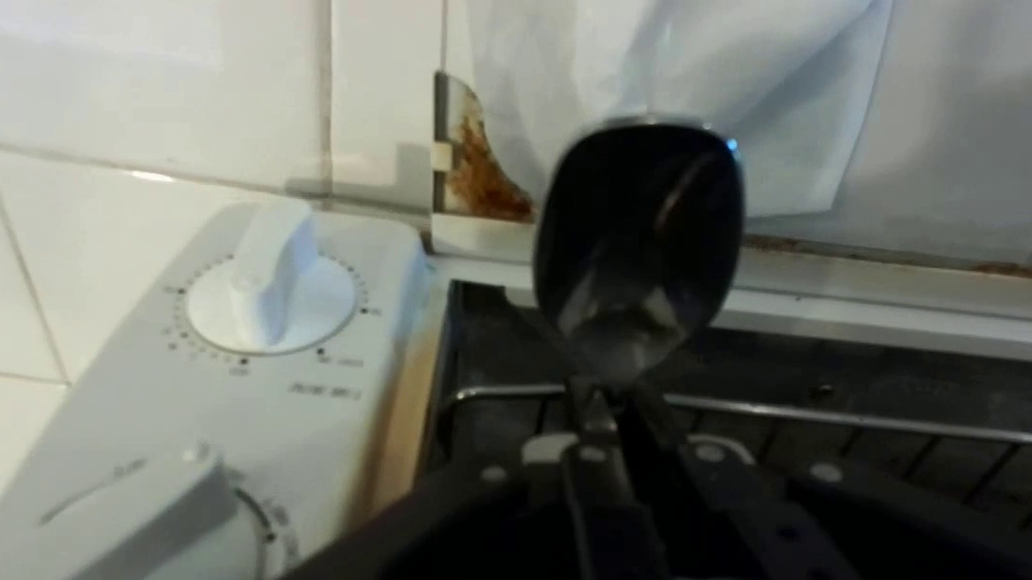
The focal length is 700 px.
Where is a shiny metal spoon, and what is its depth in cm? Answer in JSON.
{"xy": [640, 223], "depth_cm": 15.1}
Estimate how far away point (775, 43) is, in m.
0.170
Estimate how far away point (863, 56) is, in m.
0.177
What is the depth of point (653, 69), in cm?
17.5
